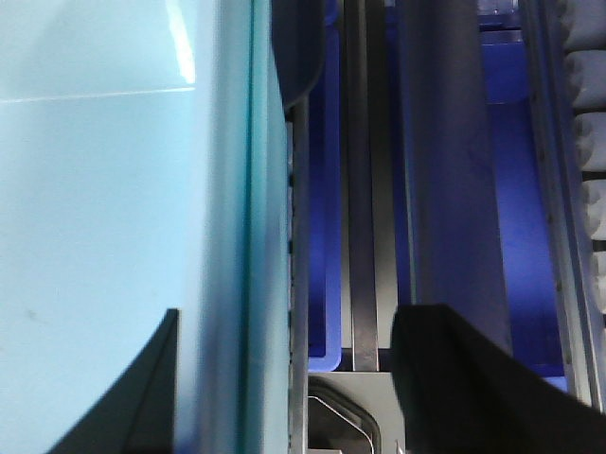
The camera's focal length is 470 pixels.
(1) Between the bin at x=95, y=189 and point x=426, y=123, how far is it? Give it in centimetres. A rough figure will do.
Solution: 15 centimetres
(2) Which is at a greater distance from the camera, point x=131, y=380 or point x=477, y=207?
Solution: point x=477, y=207
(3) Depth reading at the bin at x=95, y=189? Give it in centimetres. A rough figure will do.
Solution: 21 centimetres
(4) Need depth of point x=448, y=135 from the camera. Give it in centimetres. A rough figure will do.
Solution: 22 centimetres
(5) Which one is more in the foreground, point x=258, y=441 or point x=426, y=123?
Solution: point x=258, y=441
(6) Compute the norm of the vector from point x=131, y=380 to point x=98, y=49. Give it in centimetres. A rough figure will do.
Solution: 17 centimetres
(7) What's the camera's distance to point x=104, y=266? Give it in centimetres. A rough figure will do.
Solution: 22 centimetres
